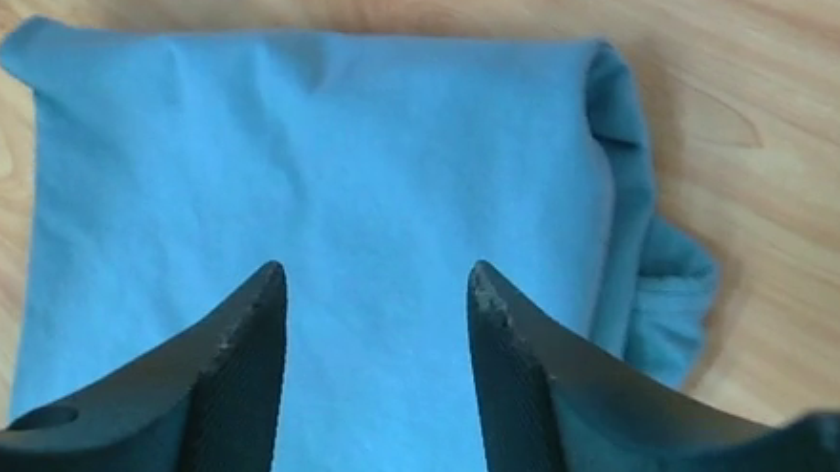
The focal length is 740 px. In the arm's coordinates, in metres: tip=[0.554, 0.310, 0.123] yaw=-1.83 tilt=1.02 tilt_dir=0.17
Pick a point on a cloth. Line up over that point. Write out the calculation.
Cloth: at (367, 161)
Spot straight below the gripper: (516, 259)
Error right in the image ≈ -0.051 m
Error up in the image ≈ 0.029 m
Image right, in the arm's axes = (cos(yaw), sin(yaw)) = (cos(-1.83), sin(-1.83)) = (-0.256, -0.967)
Image up, in the arm's axes = (-sin(yaw), cos(yaw)) = (0.967, -0.256)
Move = error right × image right + error up × image up = -0.051 × (-0.256, -0.967) + 0.029 × (0.967, -0.256) = (0.041, 0.042) m
New position = tip + move = (0.554, 0.310) + (0.041, 0.042) = (0.595, 0.352) m
Distance to move = √(0.041² + 0.042²) = 0.059 m
Lined up before moving (within 0.02 m)? 0.059 ≥ 0.02, so no
